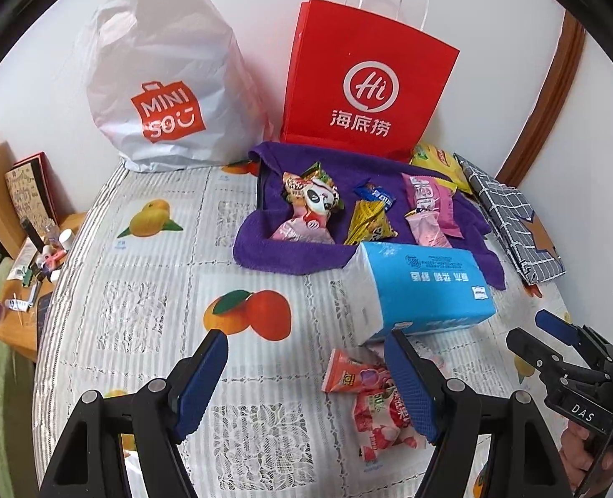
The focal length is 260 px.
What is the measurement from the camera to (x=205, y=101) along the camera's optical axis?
26.9 cm

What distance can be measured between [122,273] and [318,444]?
0.841ft

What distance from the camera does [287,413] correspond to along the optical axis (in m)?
0.178

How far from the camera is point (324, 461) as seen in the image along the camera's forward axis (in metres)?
0.152

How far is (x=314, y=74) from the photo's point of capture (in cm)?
29.7

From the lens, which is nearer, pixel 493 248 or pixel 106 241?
pixel 106 241

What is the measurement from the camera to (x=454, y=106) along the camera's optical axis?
1.485ft

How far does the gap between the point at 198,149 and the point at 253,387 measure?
0.315 m

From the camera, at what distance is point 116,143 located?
28.0 cm

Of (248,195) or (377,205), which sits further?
(248,195)

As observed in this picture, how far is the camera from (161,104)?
25.8 centimetres

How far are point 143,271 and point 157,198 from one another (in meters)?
0.119

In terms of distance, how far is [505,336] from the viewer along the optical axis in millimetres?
265

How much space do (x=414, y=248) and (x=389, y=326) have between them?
92 mm

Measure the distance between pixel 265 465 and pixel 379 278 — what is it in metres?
0.183

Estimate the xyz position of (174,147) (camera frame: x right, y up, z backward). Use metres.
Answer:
(-0.188, 0.149, -0.314)

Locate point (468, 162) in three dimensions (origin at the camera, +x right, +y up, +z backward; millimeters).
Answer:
(414, 229, -537)

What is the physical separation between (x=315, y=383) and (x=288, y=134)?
34.5cm

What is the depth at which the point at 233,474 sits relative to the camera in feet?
0.438

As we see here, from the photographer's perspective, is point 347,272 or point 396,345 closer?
point 396,345

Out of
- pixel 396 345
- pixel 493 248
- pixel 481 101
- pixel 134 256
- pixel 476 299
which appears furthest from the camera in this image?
pixel 481 101

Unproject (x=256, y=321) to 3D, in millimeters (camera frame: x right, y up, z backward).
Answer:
(-46, -67, -227)

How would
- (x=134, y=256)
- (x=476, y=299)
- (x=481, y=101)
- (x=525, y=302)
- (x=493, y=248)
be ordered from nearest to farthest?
(x=476, y=299) < (x=134, y=256) < (x=525, y=302) < (x=493, y=248) < (x=481, y=101)
